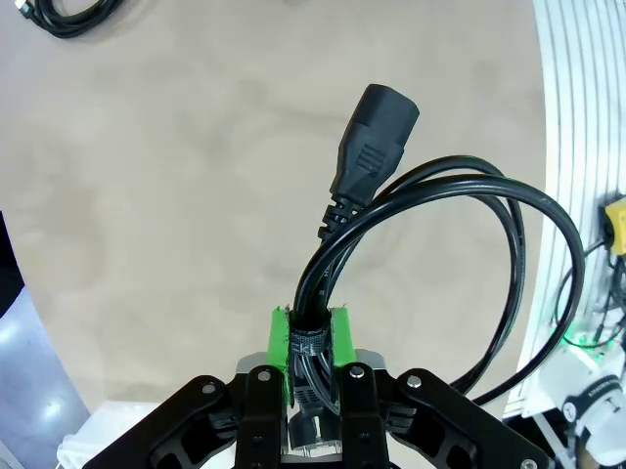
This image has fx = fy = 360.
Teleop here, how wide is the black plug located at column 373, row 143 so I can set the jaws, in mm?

20 mm.

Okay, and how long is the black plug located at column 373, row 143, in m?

0.05 m.

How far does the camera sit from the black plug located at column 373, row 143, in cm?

12 cm.

